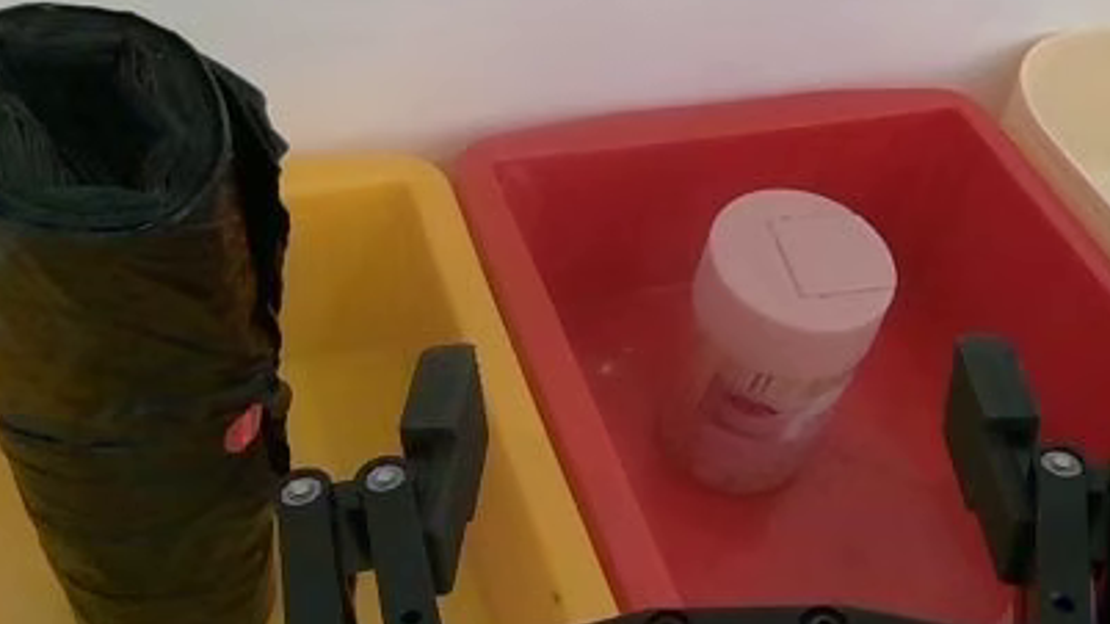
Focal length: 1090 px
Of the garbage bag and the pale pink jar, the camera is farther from the pale pink jar.
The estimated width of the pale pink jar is 1.8 inches.
